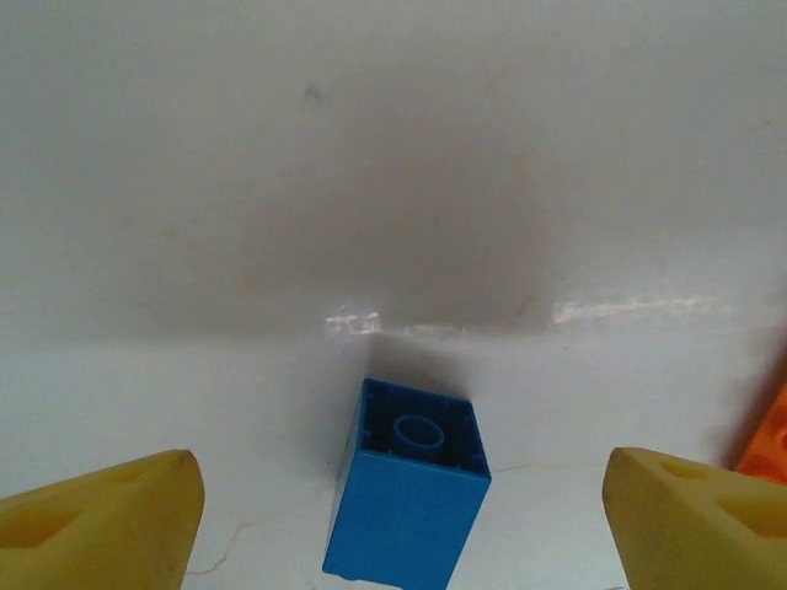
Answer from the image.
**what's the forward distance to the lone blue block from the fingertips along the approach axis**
0.009 metres

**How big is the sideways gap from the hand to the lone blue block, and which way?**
right 0.001 metres

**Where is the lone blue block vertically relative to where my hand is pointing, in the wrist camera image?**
down 0.019 metres

